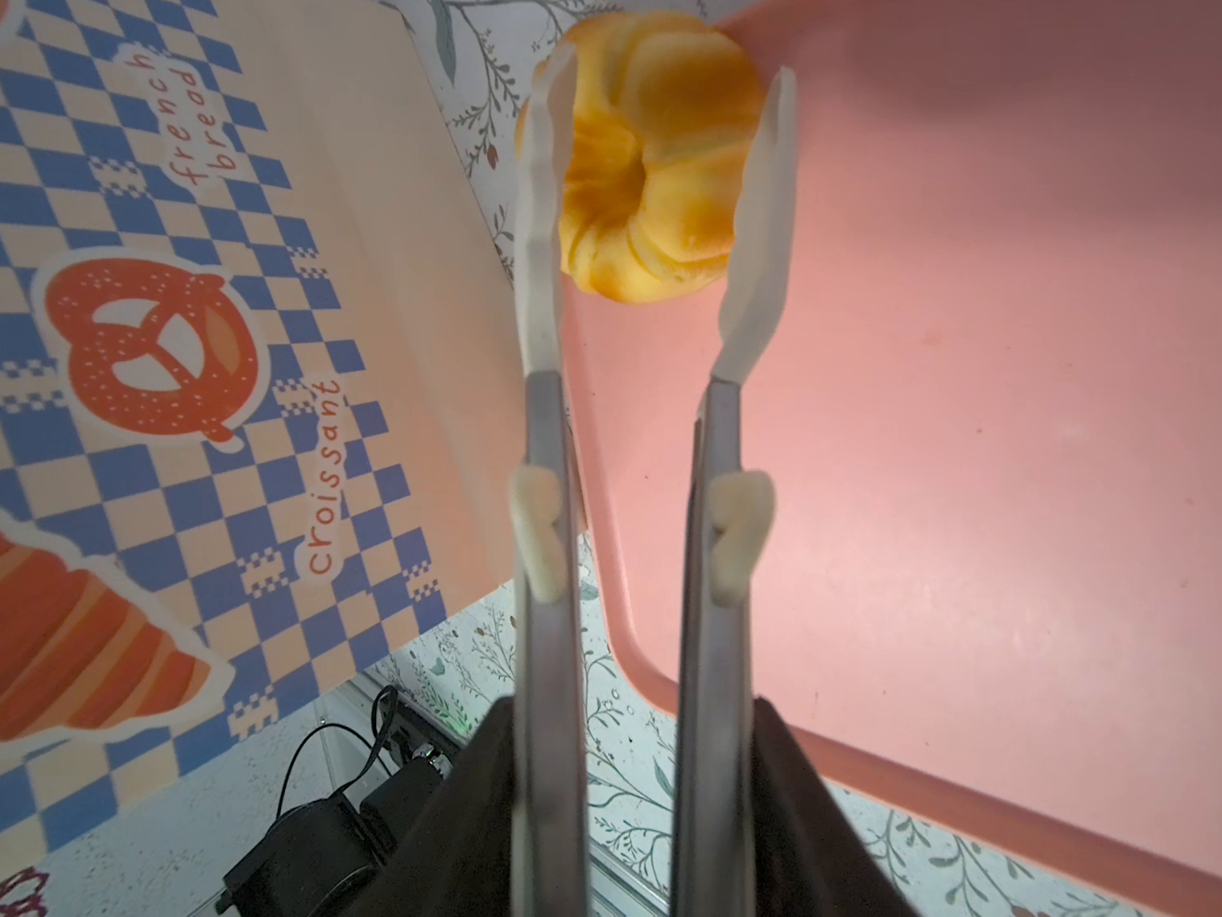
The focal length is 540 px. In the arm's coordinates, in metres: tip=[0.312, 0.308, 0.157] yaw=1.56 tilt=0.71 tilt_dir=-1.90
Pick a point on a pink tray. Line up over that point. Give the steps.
Pink tray: pixel (1077, 402)
Where the gripper would land: (863, 491)
Gap right in the picture ≈ 0.055 m
Gap up in the picture ≈ 0.039 m
Picture right, in the arm's axes = (cos(yaw), sin(yaw)) = (cos(1.56), sin(1.56)) = (0.011, 1.000)
Picture up, in the arm's axes = (-sin(yaw), cos(yaw)) = (-1.000, 0.011)
Move = gap right × picture right + gap up × picture up = 0.055 × (0.011, 1.000) + 0.039 × (-1.000, 0.011) = (-0.038, 0.055) m
New position = tip + move = (0.312, 0.308) + (-0.038, 0.055) = (0.274, 0.363) m
Distance to move = √((-0.038)² + 0.055²) = 0.067 m
Lined up already (within 0.02 m)? 0.067 ≥ 0.02, so no
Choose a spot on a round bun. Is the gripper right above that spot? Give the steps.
Round bun: pixel (669, 93)
Where the gripper would land: (863, 491)
Gap right in the picture ≈ -0.048 m
Gap up in the picture ≈ 0.117 m
Picture right, in the arm's axes = (cos(yaw), sin(yaw)) = (cos(1.56), sin(1.56)) = (0.011, 1.000)
Picture up, in the arm's axes = (-sin(yaw), cos(yaw)) = (-1.000, 0.011)
Move = gap right × picture right + gap up × picture up = -0.048 × (0.011, 1.000) + 0.117 × (-1.000, 0.011) = (-0.118, -0.047) m
New position = tip + move = (0.312, 0.308) + (-0.118, -0.047) = (0.194, 0.261) m
Distance to move = √((-0.118)² + (-0.047)²) = 0.127 m
Lined up (within 0.02 m)? 0.127 ≥ 0.02, so no
